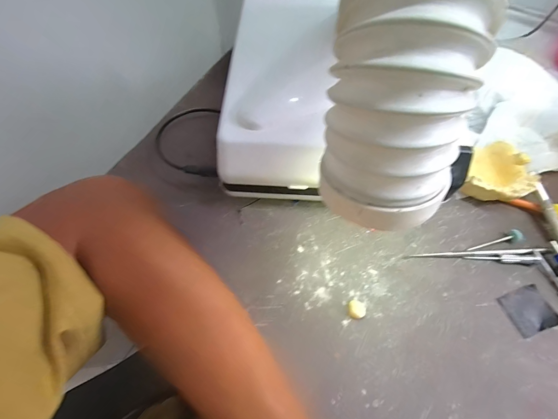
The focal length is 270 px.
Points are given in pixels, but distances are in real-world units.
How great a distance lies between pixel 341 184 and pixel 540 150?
0.849 ft

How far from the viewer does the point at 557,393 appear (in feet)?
0.618

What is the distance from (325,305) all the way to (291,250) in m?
0.053

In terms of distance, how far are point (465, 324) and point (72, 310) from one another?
10.56 inches

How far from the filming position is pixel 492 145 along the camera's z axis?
25.7 centimetres

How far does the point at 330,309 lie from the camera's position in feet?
0.701

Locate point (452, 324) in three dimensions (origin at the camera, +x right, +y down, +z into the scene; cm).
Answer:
(13.7, 9.1, 20.8)

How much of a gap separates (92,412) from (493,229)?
1.573 ft

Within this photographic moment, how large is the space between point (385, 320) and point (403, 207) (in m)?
0.133

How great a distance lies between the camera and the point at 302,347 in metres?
0.203

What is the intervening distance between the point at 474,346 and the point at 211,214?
239 mm

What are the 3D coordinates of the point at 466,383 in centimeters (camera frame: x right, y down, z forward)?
(13.7, 12.7, 19.2)

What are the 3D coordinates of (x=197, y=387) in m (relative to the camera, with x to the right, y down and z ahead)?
(-0.043, 0.095, 0.142)

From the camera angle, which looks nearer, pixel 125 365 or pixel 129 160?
pixel 129 160

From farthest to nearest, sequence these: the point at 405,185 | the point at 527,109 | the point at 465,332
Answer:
the point at 527,109 > the point at 465,332 > the point at 405,185

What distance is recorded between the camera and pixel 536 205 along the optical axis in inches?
9.37

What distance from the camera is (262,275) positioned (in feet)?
0.737

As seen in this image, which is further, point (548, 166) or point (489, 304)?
point (548, 166)

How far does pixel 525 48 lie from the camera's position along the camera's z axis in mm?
328

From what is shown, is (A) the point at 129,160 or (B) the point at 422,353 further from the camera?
(A) the point at 129,160

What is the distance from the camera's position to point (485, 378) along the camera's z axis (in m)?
0.193

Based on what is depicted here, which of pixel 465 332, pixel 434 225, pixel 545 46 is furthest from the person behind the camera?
pixel 545 46

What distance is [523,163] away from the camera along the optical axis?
241 mm
